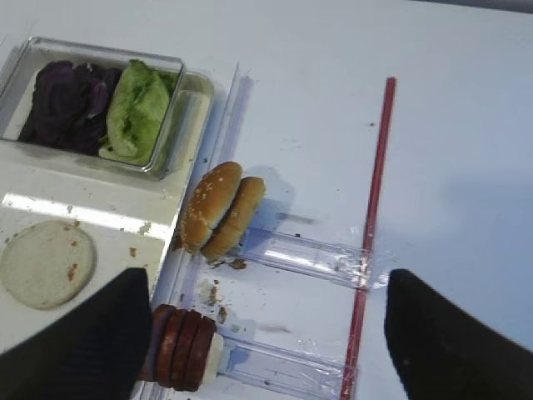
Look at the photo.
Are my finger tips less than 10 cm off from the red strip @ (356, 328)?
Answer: no
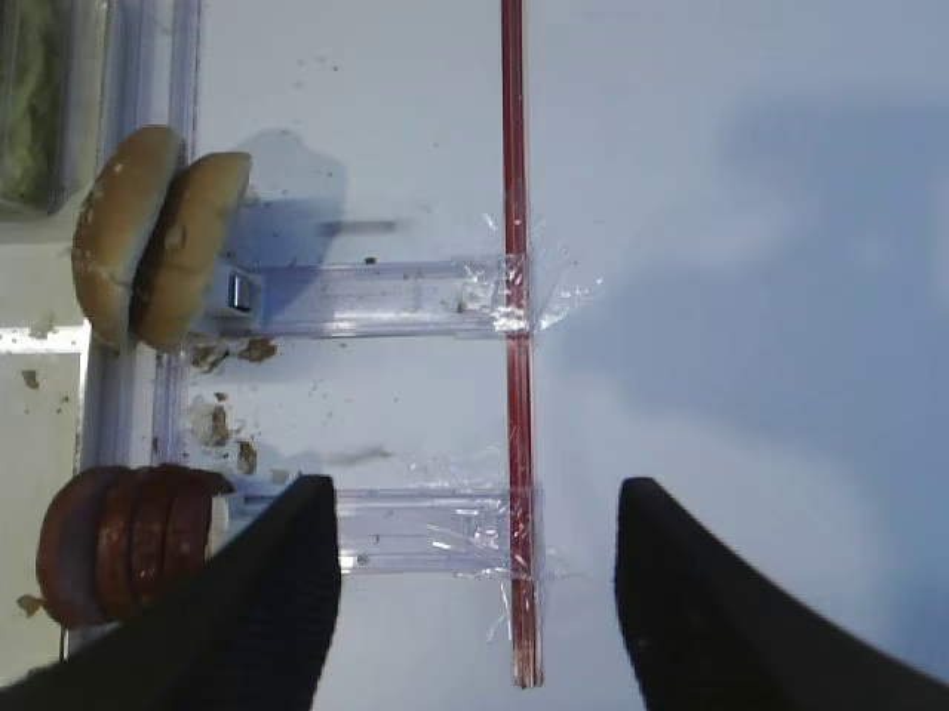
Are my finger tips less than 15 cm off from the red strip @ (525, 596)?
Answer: no
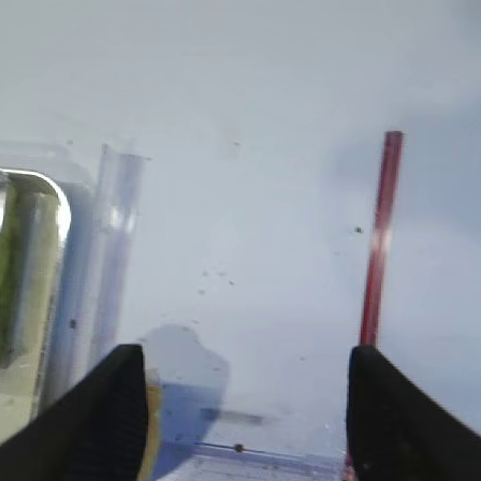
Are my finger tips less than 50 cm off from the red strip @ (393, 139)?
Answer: yes
